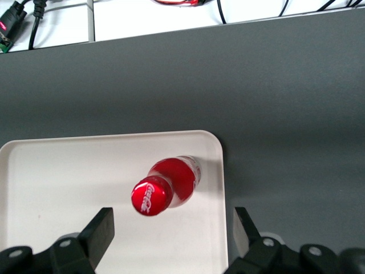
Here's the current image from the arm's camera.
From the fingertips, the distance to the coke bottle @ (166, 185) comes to 2 centimetres.
